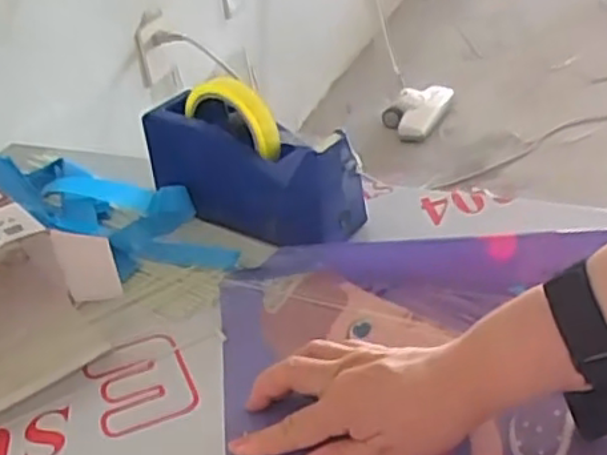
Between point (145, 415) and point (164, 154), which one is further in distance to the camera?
point (164, 154)

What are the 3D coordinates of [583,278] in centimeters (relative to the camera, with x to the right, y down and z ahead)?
(14.8, 2.7, 40.7)

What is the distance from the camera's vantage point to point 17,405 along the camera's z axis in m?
0.53

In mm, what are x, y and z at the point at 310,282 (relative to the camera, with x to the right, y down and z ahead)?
(6, 44, 608)

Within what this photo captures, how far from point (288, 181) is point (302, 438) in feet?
0.75

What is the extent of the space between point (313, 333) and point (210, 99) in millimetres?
226

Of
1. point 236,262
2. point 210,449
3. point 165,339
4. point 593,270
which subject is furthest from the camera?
point 236,262

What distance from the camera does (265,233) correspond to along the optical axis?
673 mm

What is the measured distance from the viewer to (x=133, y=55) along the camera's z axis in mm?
1191

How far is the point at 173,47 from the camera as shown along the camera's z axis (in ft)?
3.88

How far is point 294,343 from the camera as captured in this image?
1.861ft

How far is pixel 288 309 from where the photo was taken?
58.7 cm

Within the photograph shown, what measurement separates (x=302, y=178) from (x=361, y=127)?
1.17m

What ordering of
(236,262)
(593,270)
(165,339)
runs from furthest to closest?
1. (236,262)
2. (165,339)
3. (593,270)

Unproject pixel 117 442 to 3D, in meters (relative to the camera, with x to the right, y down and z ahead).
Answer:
(-0.123, 0.142, 0.500)

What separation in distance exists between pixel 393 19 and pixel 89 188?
5.660ft

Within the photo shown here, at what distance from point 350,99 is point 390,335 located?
1350mm

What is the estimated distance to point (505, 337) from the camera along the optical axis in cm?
42.5

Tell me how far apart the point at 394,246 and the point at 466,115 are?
1188 millimetres

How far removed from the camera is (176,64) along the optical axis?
1216 millimetres

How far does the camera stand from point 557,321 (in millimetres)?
406

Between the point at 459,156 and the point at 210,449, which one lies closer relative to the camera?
the point at 210,449
